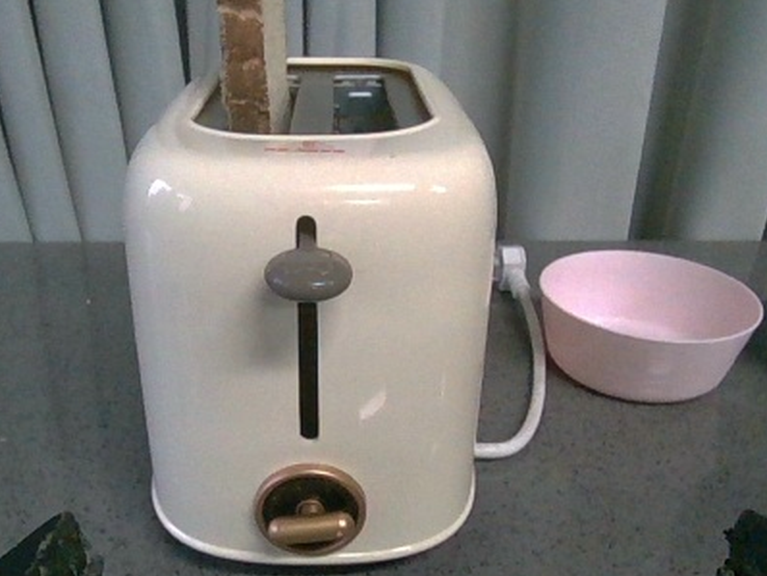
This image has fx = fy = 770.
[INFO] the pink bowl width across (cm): 10.9
